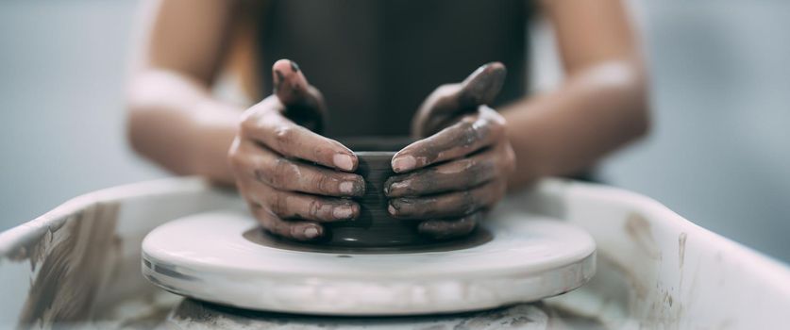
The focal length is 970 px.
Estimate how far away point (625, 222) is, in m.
0.740
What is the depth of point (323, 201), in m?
0.615
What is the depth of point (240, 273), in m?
0.563
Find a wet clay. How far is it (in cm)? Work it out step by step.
Position in the image: (374, 203)
Opposite edges: (370, 248), (378, 139)
Apparent size = sqrt((378 - 370)^2 + (248 - 139)^2) = 109 px
Physical size ≈ 7.2 cm
Distance from the camera = focal length * physical size / apparent size = 970 * 7.2 / 109 = 64.1 cm
